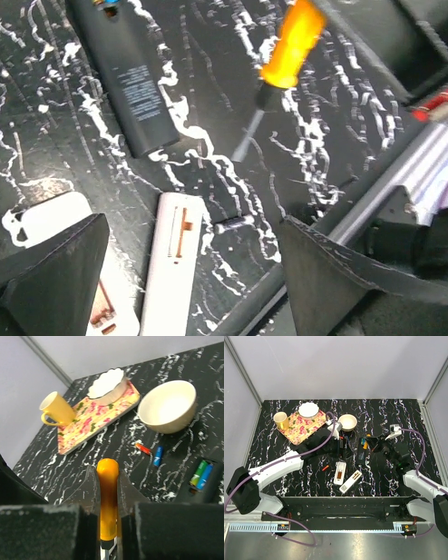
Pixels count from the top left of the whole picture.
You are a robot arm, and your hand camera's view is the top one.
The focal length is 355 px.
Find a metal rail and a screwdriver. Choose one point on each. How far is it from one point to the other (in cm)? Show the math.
Metal rail: at (248, 314), depth ≈ 38.2 cm
Screwdriver: at (289, 42), depth ≈ 16.7 cm
Gap in the image plane ≈ 21.2 cm
Depth gap = 38.2 - 16.7 = 21.5 cm
Straight-line distance = √(gap in the image plane² + depth gap²) = √(21.2² + 21.5²) = 30.2 cm
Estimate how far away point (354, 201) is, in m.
0.467
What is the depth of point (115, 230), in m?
0.304
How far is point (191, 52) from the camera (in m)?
0.349
